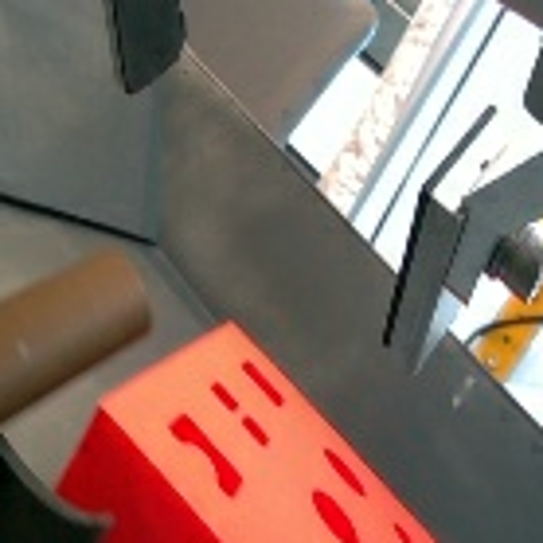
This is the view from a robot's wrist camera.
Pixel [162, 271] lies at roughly 627 millimeters from the camera.
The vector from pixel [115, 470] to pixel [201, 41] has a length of 943 millimeters.
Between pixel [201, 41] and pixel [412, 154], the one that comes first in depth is pixel [412, 154].
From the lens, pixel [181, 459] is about 289 millimeters away.
